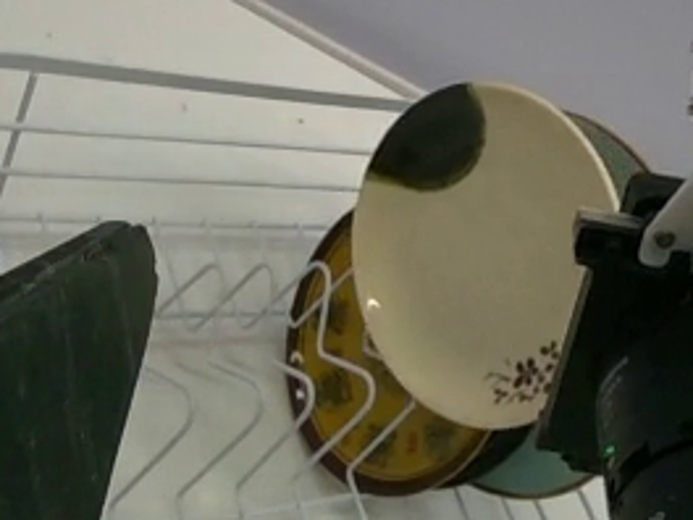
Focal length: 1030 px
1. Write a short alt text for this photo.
Plates in a white wire rack, seen from a gripper's camera.
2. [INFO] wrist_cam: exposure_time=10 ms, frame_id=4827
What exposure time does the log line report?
The log line reports an exposure time of 10 ms.
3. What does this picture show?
It shows several plates standing in a white wire rack, with a cream plate in front and dark gripper parts at the sides of the view.
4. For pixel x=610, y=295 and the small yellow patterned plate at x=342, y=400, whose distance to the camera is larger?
the small yellow patterned plate at x=342, y=400
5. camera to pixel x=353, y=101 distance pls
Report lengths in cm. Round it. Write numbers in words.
sixty-nine centimetres
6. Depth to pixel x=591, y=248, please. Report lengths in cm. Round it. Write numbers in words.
twenty-nine centimetres
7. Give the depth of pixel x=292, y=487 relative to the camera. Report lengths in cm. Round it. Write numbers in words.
fifty-three centimetres
